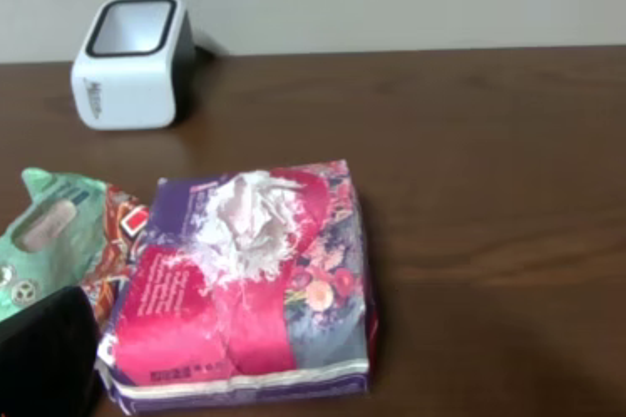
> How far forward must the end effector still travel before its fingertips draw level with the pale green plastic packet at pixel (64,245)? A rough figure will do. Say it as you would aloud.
nineteen centimetres
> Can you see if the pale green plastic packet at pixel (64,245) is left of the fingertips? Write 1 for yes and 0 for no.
1
